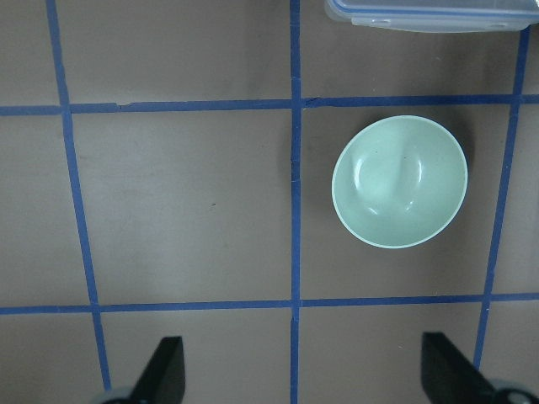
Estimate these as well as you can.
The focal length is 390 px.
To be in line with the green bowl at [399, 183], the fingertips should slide 5.2 inches to the right.
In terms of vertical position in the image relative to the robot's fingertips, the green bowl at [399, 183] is further up.
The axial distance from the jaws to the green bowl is 11.4 inches.
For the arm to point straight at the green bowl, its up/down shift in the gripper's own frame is 1.9 inches up.
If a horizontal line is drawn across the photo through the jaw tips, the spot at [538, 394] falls below it.
